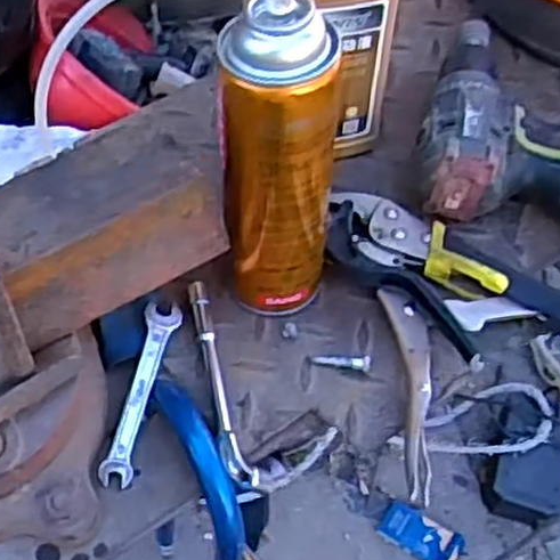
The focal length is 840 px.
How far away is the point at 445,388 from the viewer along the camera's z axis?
49.6 centimetres

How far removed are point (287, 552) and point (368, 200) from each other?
69.1 centimetres

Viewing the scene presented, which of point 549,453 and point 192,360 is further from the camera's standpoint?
point 549,453

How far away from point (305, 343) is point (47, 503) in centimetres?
18.0

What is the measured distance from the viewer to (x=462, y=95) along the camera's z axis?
565 millimetres

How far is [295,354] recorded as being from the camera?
0.505m

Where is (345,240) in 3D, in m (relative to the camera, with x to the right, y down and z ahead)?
(0.038, -0.023, 0.528)

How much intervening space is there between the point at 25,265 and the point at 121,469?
133 millimetres

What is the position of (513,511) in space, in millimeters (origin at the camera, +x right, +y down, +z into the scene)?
(311, 313, 1147)

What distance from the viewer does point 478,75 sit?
1.938 feet

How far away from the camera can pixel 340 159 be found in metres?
0.597

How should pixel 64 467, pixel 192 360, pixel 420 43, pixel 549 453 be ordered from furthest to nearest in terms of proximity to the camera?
pixel 549 453 → pixel 420 43 → pixel 192 360 → pixel 64 467

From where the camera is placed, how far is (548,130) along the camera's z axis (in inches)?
22.45

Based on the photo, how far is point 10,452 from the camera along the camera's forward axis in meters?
0.411

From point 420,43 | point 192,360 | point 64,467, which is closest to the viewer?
point 64,467

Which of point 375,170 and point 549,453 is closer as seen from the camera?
point 375,170

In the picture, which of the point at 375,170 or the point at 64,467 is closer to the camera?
the point at 64,467

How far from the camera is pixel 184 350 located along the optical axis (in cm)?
50.3

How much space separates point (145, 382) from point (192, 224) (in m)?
0.103

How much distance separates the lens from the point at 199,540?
109.7 centimetres

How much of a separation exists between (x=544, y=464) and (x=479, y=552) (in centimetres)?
14.8

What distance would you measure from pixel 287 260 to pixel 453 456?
2.600 feet

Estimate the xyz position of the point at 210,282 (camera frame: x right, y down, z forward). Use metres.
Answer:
(-0.044, 0.002, 0.525)
